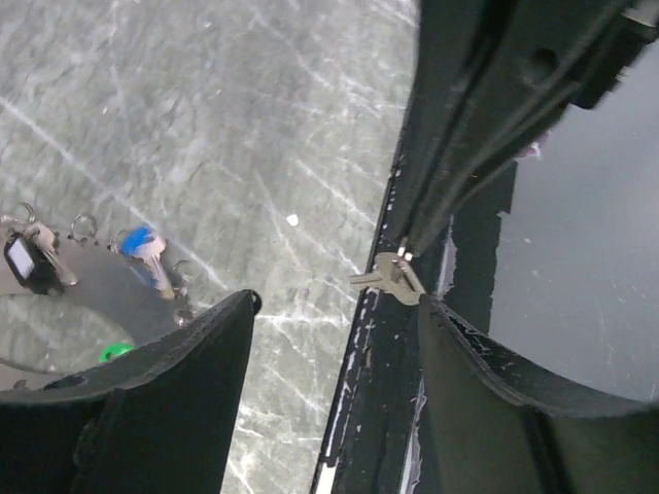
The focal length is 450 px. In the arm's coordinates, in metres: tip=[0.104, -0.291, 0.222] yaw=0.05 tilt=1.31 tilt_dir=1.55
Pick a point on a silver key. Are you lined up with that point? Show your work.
Silver key: at (40, 234)
Going straight down, the gripper lands at: (272, 381)
Gap right in the image ~ -0.179 m
Gap up in the image ~ 0.095 m
Image right, in the arm's axes = (cos(yaw), sin(yaw)) = (cos(0.05), sin(0.05)) = (0.999, 0.050)
Image up, in the arm's axes = (-sin(yaw), cos(yaw)) = (-0.050, 0.999)
Move = gap right * image right + gap up * image up = -0.179 * (0.999, 0.050) + 0.095 * (-0.050, 0.999) = (-0.184, 0.086) m
Goal = tip + move = (0.104, -0.291) + (-0.184, 0.086) = (-0.080, -0.205) m
Length of the move = sqrt((-0.184)**2 + 0.086**2) = 0.203 m
Lined up (within 0.02 m)? 0.203 >= 0.02, so no
